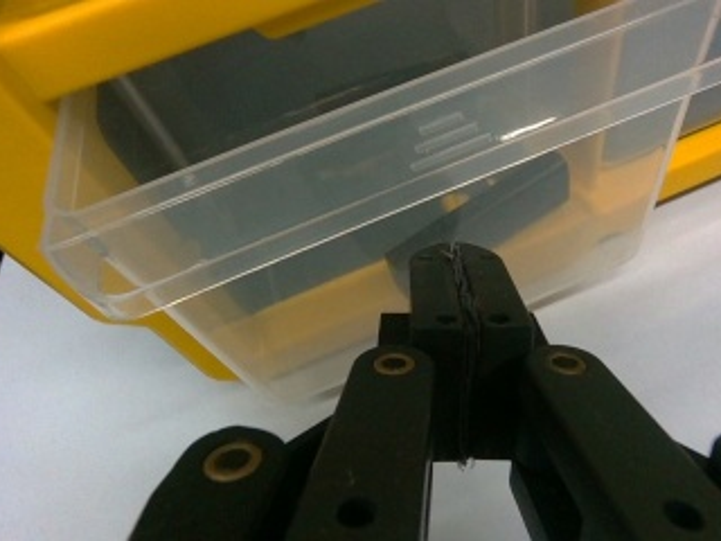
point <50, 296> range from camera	0.223 meters
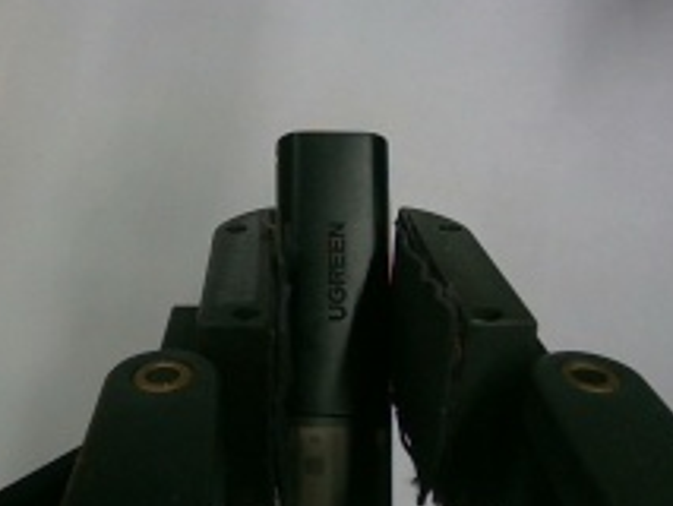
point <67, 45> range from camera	0.244 meters
